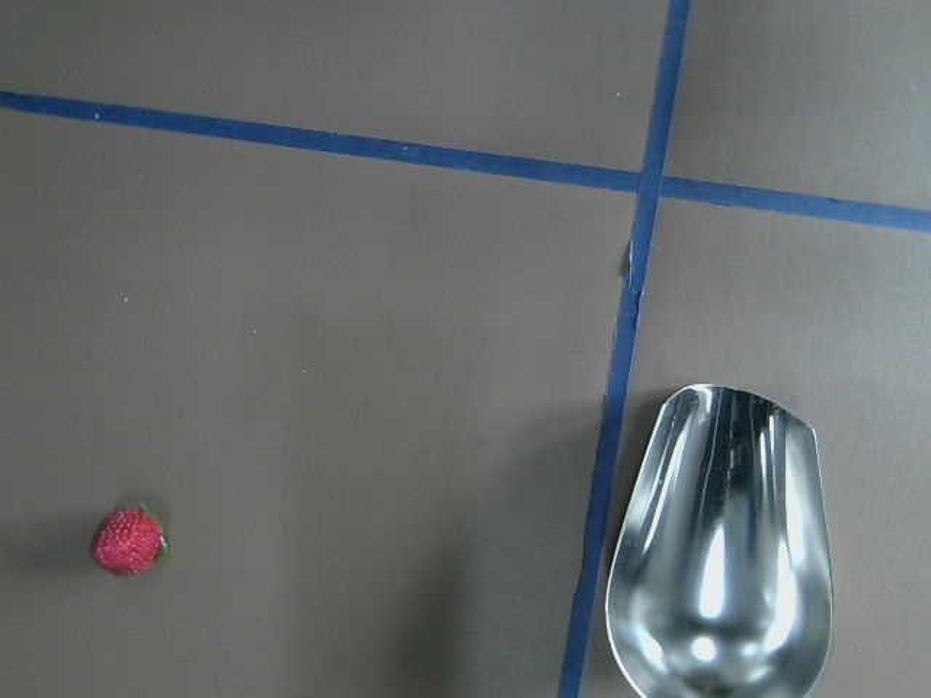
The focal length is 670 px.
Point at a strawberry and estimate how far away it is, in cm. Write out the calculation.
Location: (127, 544)
Edge pixels: (104, 519), (151, 565)
Apparent size = sqrt((151 - 104)^2 + (565 - 519)^2) = 66 px
True size ≈ 3.2 cm
Depth = focal length * true size / apparent size = 670 * 3.2 / 66 = 32.5 cm
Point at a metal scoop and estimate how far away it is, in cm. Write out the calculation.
Location: (719, 604)
Edge pixels: (618, 541), (826, 541)
Apparent size = 826 - 618 = 208 px
True size ≈ 9.3 cm
Depth = focal length * true size / apparent size = 670 * 9.3 / 208 = 30.0 cm
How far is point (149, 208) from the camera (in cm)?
34.9
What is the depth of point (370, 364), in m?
0.341
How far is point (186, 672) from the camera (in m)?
0.351
